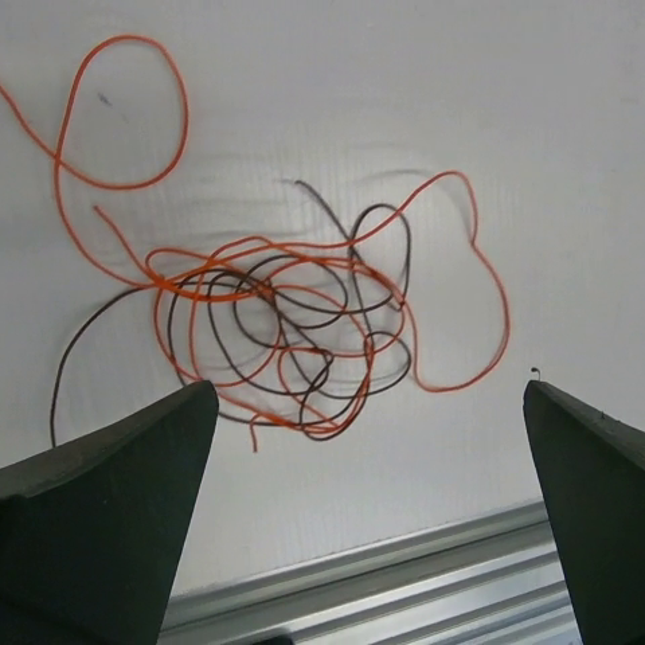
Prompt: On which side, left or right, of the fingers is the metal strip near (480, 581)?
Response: right

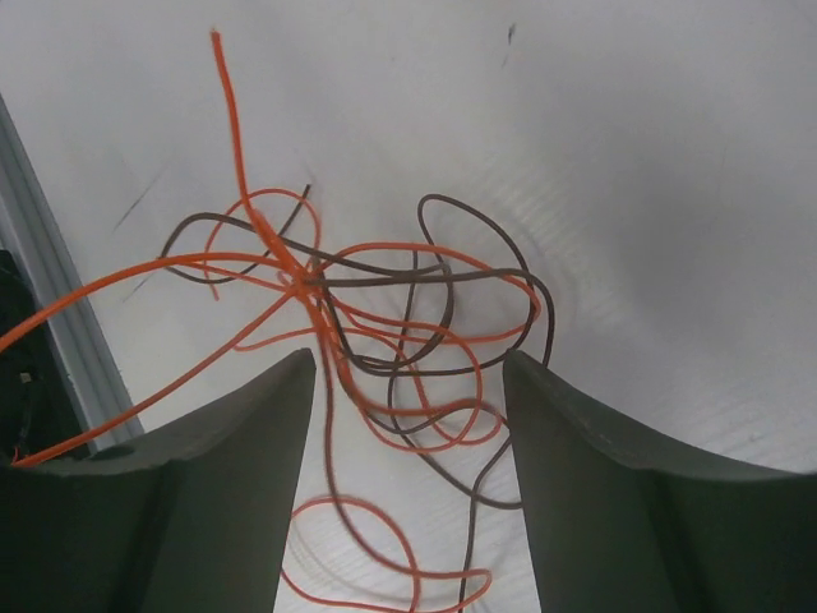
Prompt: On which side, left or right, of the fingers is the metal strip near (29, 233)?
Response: left

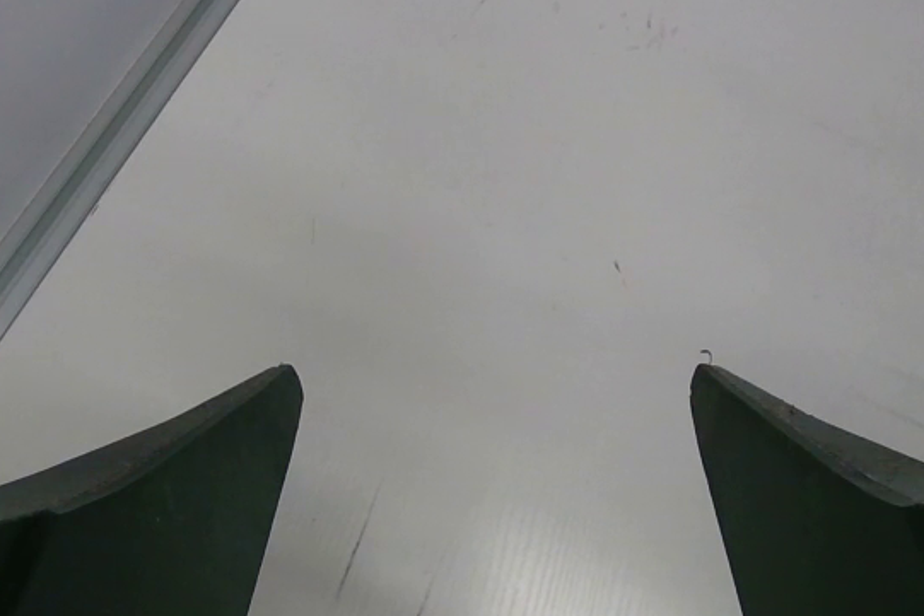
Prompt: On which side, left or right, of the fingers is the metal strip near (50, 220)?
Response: left

